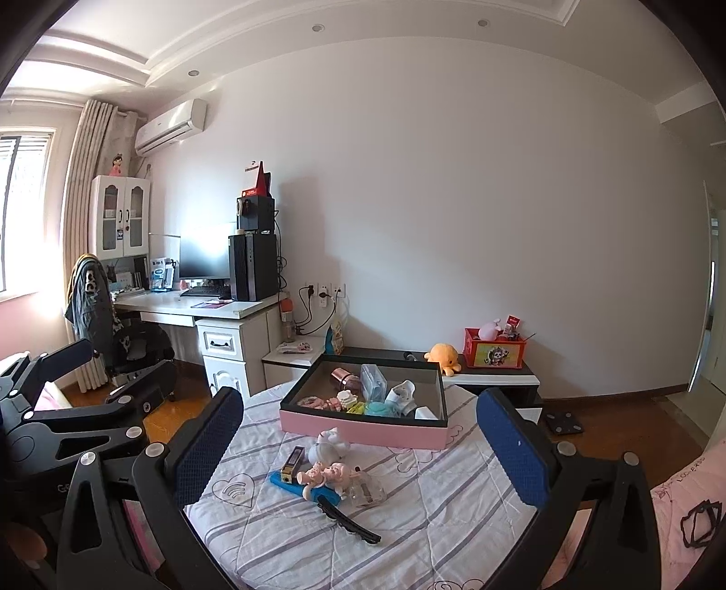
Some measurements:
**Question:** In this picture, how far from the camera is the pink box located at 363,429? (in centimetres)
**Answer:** 41.4

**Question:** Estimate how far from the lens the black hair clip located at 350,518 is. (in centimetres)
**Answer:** 27.1

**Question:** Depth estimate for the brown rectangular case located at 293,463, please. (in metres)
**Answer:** 0.334

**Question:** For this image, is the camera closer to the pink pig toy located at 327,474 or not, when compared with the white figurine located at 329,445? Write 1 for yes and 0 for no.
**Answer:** 1

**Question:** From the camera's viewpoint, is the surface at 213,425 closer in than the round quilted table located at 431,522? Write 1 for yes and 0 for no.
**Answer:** 1

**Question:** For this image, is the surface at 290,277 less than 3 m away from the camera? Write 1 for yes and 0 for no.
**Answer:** 1

